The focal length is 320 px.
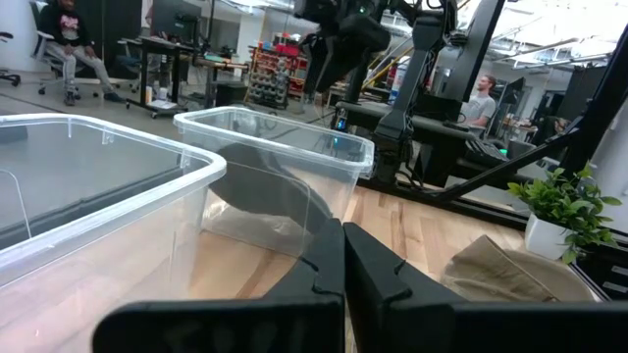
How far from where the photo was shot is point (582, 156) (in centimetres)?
62.0

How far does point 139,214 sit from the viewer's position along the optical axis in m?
0.184

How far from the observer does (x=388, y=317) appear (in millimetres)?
61

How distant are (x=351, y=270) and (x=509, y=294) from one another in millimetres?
346

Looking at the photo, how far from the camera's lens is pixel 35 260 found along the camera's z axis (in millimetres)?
135

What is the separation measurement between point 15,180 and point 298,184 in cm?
27.1

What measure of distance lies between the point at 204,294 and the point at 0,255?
16.2 cm

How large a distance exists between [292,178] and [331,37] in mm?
185

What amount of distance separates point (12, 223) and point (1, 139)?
75mm

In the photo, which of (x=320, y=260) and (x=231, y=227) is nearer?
(x=320, y=260)

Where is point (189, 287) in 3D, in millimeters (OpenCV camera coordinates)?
(-110, 94, 273)

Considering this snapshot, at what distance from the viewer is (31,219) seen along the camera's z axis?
0.958ft

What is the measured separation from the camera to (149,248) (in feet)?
0.712

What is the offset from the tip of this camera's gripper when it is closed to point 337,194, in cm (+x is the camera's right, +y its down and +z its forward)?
(1.5, -0.1, 27.9)

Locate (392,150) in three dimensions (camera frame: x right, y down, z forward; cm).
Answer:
(15.9, -6.1, 66.3)

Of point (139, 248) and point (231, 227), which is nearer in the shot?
point (139, 248)

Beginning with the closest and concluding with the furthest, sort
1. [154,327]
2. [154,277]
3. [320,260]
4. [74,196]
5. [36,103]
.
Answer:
[154,327] → [320,260] → [154,277] → [74,196] → [36,103]

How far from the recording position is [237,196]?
1.389 ft

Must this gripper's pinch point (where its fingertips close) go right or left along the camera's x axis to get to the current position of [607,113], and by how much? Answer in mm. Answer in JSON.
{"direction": "right", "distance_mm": 527}

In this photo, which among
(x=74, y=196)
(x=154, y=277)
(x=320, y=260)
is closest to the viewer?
(x=320, y=260)

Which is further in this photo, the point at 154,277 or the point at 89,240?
the point at 154,277

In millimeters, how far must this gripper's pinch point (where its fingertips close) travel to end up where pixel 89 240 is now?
132

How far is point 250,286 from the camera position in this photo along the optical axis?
11.15 inches

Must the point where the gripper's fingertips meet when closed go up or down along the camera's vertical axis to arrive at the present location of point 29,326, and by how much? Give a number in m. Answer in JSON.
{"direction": "down", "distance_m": 0.053}

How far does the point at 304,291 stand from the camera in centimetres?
6.1

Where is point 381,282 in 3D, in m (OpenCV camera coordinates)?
(0.013, 0.022, 0.066)
